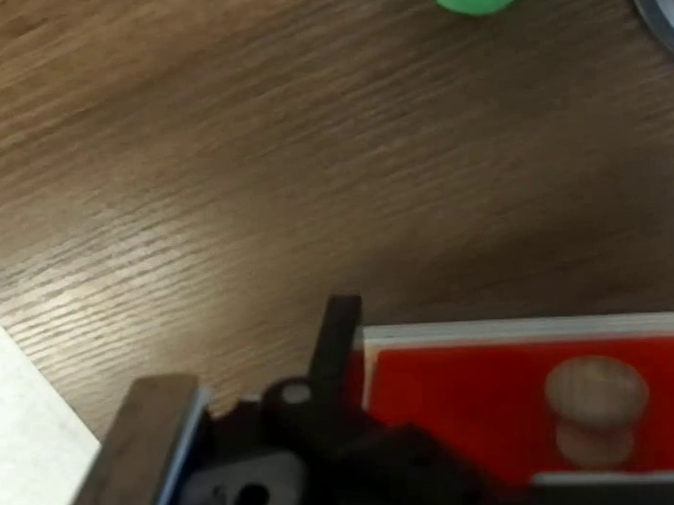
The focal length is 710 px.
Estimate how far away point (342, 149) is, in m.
0.199
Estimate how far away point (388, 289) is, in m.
0.218
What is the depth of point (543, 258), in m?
0.212
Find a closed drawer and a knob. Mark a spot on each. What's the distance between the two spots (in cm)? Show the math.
Closed drawer: at (486, 397), depth: about 18.9 cm
Knob: at (597, 401), depth: about 16.7 cm
Offset across the image: about 2.5 cm
Depth offset = 18.9 - 16.7 = 2.2 cm
Distance = sqrt(offset across the image^2 + depth offset^2) = sqrt(2.5^2 + 2.2^2) = 3.3 cm
